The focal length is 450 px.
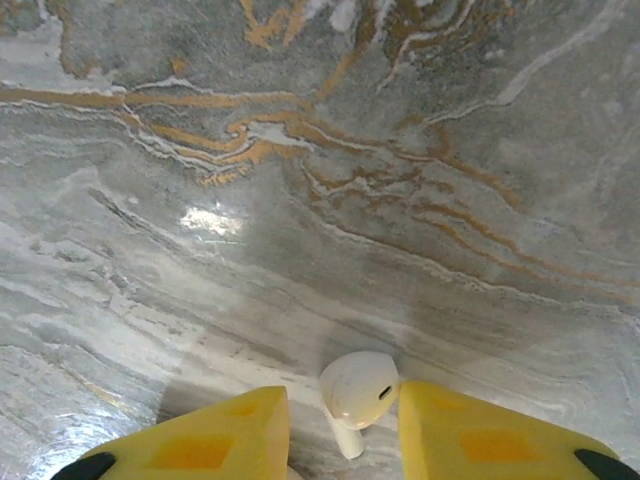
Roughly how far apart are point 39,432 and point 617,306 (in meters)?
0.152

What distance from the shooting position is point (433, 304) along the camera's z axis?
3.42 inches

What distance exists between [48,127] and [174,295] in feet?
0.132

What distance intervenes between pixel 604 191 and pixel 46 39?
9.6 cm

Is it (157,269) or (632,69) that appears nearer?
(632,69)

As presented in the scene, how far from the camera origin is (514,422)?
7.1cm

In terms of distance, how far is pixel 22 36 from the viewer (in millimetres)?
76

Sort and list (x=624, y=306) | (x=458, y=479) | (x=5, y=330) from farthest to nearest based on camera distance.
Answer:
(x=5, y=330) → (x=624, y=306) → (x=458, y=479)

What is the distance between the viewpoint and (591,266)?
7.7 cm

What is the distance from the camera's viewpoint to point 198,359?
106 mm

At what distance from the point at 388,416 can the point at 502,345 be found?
33mm

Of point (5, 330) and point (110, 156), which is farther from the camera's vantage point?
point (5, 330)

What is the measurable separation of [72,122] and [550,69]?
81 millimetres

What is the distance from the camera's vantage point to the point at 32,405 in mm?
126

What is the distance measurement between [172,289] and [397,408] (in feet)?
0.188

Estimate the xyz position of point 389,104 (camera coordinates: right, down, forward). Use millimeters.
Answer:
(11, -22, 70)

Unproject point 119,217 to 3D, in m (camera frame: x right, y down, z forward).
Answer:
(-0.040, -0.004, 0.090)

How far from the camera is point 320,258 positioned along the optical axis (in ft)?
0.284

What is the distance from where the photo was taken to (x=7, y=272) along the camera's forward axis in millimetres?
103

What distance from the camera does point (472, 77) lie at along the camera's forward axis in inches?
2.61

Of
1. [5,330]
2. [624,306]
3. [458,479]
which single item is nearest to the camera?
[458,479]

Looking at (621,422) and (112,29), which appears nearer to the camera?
(112,29)

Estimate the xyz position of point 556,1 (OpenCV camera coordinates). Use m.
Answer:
(0.033, -0.033, 0.060)
